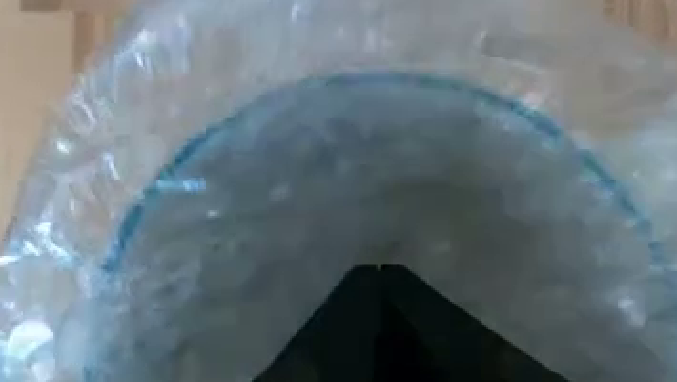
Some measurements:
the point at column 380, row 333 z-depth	83 millimeters
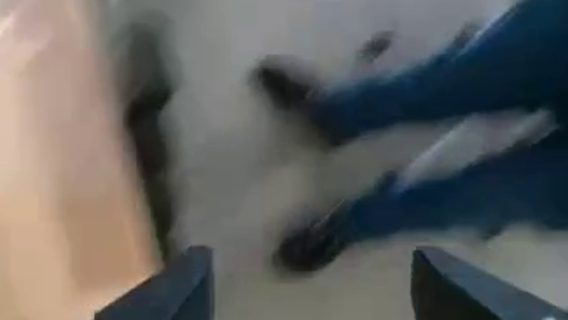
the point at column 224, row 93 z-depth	1322 millimeters
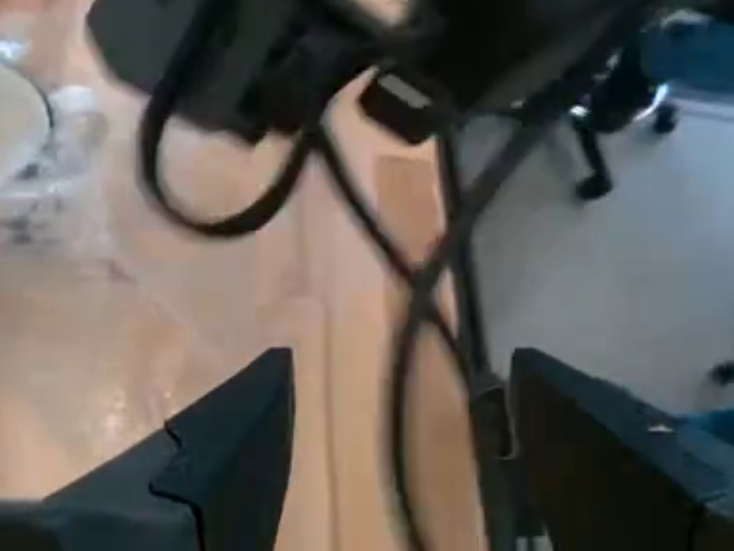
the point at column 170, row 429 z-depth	73 millimeters
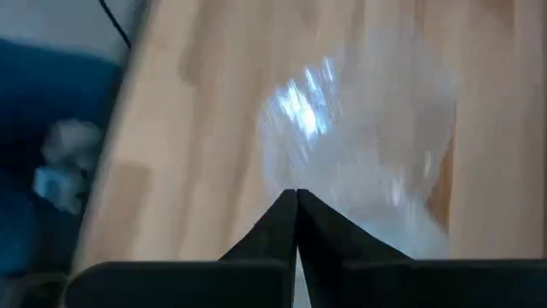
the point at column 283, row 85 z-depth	275 millimeters
